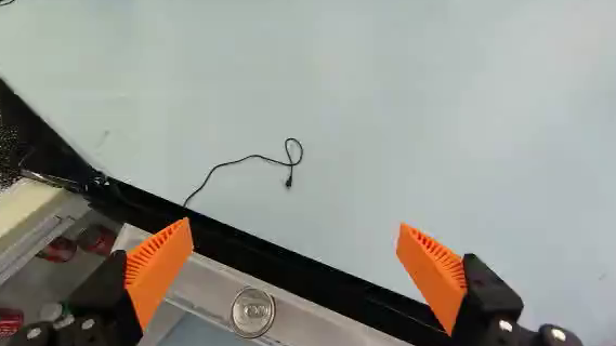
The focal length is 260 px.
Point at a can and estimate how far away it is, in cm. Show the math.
Position in the image: (97, 239)
Edge pixels: (90, 252), (101, 225)
Size in pixels = sqrt((101 - 90)^2 + (252 - 225)^2) = 29 px
True size ≈ 6.1 cm
Depth = focal length * true size / size in pixels = 260 * 6.1 / 29 = 54.7 cm
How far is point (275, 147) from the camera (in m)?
1.336
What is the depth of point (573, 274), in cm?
110.2
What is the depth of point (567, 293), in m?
1.064
